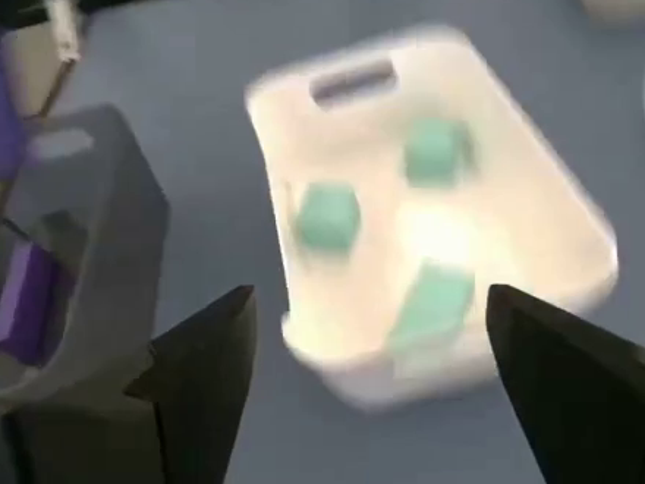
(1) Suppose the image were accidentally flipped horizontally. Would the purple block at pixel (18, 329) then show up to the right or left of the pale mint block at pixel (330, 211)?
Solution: Right.
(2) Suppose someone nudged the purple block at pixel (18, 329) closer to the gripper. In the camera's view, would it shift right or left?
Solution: Right.
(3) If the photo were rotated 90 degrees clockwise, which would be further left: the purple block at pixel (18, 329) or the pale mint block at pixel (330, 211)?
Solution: The purple block.
